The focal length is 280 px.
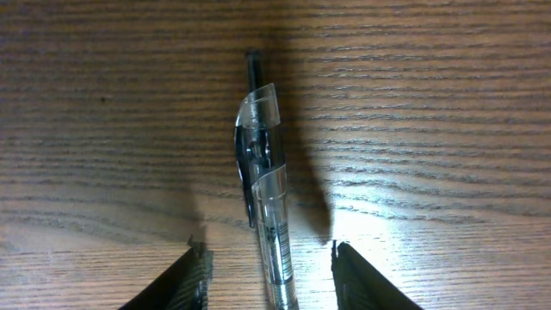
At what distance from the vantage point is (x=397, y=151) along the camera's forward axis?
0.312 ft

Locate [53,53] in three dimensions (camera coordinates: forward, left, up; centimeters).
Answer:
(8.0, 6.4, 2.9)

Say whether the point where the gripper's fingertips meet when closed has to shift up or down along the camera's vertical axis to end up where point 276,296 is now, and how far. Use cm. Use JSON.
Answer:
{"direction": "down", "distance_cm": 1.8}

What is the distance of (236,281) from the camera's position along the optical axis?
0.366 ft

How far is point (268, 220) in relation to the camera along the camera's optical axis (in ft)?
0.30

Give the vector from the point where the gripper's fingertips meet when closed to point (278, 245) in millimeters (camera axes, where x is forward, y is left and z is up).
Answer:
(0, -2, 4)

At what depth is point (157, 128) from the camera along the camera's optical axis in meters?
0.09

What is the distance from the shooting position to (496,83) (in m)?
0.09

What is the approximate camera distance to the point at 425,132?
93mm

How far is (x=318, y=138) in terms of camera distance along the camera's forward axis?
92 millimetres

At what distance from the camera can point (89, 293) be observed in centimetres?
11.1

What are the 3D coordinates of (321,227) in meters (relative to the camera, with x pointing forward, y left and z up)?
(0.104, -0.018, -0.027)

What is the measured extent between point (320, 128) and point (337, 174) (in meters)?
0.02

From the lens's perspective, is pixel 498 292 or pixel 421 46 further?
pixel 498 292

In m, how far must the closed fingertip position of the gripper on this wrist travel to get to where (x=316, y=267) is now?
0.03

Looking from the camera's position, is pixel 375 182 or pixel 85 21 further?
pixel 375 182

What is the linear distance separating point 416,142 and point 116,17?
3.93 inches

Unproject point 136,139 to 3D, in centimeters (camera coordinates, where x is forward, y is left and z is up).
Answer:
(9.0, 4.4, 0.5)

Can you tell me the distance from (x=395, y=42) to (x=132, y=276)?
126mm

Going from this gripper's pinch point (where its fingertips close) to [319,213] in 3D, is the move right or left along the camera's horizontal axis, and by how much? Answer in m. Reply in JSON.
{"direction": "right", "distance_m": 0.017}

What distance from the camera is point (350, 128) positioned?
9.2cm

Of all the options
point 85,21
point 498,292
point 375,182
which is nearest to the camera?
point 85,21

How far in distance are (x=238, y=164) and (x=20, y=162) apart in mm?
72

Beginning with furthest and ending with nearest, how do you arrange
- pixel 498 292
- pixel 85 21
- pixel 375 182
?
pixel 498 292 → pixel 375 182 → pixel 85 21

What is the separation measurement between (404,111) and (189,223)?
8.3 centimetres

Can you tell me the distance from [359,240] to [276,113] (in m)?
0.06
